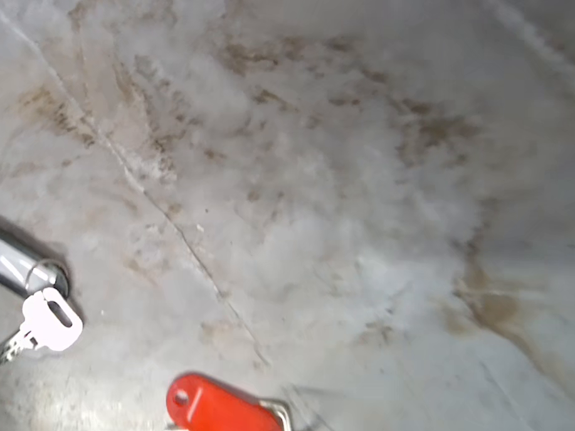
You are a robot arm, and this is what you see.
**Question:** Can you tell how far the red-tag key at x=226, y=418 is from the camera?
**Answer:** 16.3 centimetres

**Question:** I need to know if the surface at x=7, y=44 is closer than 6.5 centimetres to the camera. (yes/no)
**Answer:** no

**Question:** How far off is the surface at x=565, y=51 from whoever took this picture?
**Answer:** 16.5 centimetres

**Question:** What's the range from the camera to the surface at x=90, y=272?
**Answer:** 15.8 centimetres

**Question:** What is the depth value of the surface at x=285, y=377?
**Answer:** 16.7 centimetres

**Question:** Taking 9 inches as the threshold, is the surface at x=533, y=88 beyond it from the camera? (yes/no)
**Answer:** no

